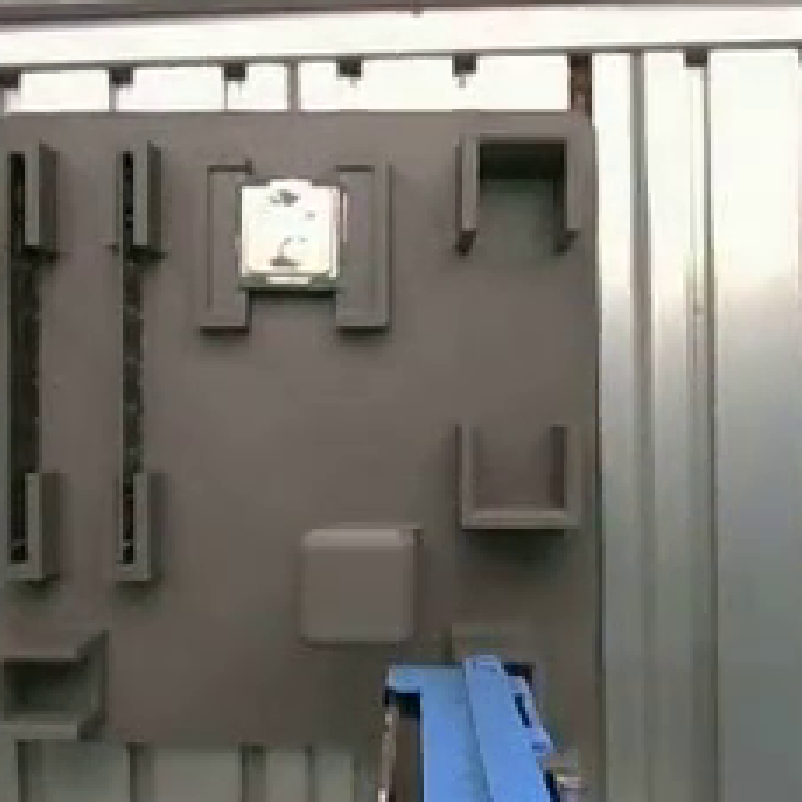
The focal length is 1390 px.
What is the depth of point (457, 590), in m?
0.477
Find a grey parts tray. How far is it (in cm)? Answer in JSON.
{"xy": [299, 376], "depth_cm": 47.2}
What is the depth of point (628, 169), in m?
0.477
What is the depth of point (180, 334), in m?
0.471
